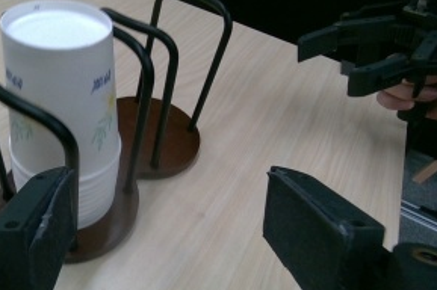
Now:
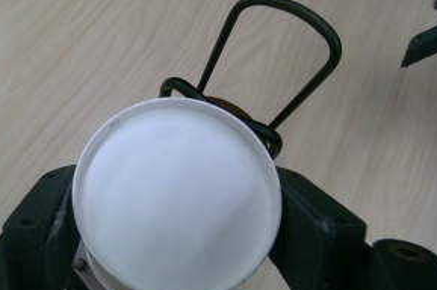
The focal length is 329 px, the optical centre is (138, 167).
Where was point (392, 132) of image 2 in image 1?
[312, 140]
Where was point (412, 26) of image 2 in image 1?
[324, 81]
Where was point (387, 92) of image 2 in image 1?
[307, 115]
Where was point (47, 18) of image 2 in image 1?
hidden
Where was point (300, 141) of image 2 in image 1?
[231, 137]
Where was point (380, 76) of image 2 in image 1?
[301, 105]
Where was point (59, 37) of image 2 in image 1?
hidden
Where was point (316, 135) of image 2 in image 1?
[246, 135]
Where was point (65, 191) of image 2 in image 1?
on the gripper
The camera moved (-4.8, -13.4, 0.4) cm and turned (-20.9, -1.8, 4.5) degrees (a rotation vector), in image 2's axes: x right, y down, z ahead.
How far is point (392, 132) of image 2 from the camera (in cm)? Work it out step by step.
Same point in image 1: (312, 140)
Lens distortion: small
Corrected for the turn = (312, 140) rotated by (20.9, 1.8, -4.5) degrees = (338, -9)
Shift in y = -9 - 132 = -141 px
Pixels from centre = -9 - 167 = -176 px
Depth = (focal length * move down - pixels from centre * move ahead) / shift = (329 * (-13.4) - (-176) * 0.4) / (-141) = (-4408.6 - (-70.4)) / (-141) = -4338.2 / (-141) = 30.8 cm
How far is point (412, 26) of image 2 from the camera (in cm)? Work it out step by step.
Same point in image 1: (324, 81)
Lens distortion: small
Corrected for the turn = (324, 81) rotated by (20.9, 1.8, -4.5) degrees = (363, -92)
Shift in y = -92 - 26 = -118 px
Pixels from centre = -92 - 167 = -259 px
Depth = (focal length * move down - pixels from centre * move ahead) / shift = (329 * (-13.4) - (-259) * 0.4) / (-118) = (-4408.6 - (-103.6)) / (-118) = -4305 / (-118) = 36.5 cm
